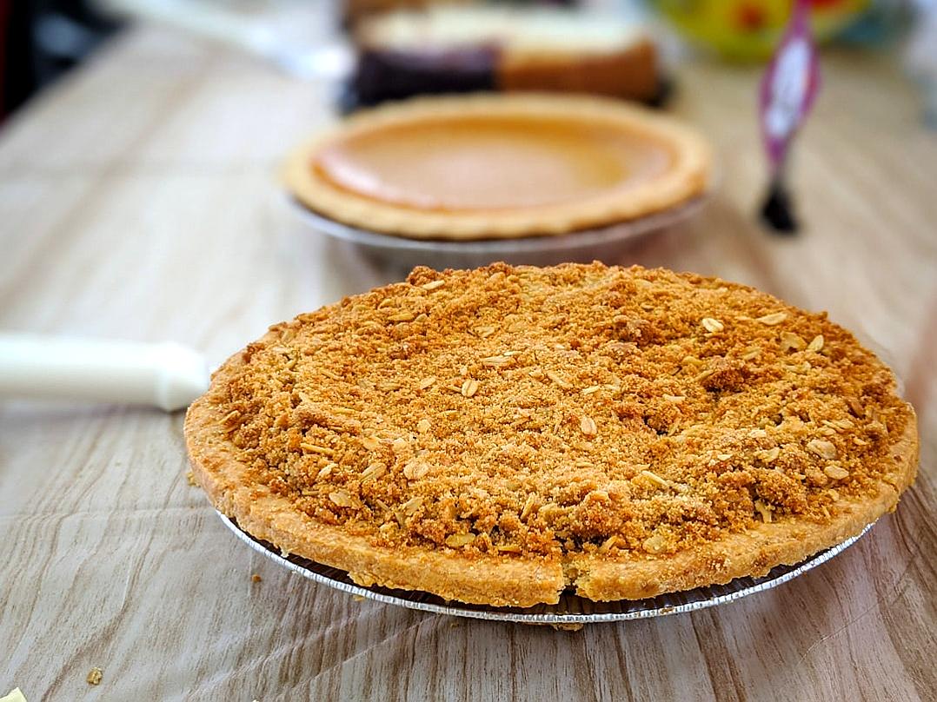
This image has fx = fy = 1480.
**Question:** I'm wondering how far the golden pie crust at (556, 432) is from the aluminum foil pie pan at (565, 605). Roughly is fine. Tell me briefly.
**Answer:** Best guess: 7 centimetres.

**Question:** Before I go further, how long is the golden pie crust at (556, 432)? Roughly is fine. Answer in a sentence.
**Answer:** It measures roughly 26 centimetres.

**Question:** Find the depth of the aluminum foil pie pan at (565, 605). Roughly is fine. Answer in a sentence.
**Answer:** I'd estimate 48 centimetres.

